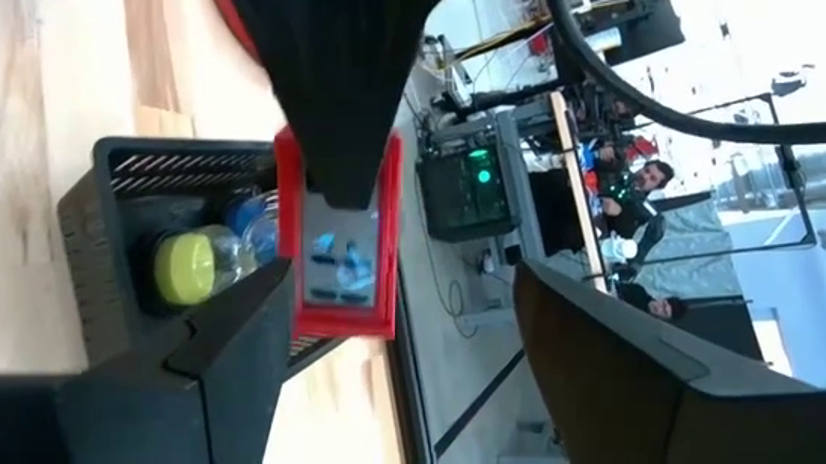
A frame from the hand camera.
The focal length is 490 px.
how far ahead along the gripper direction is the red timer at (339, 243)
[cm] about 2.8 centimeters
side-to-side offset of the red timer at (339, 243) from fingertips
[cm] left by 1.6 centimeters
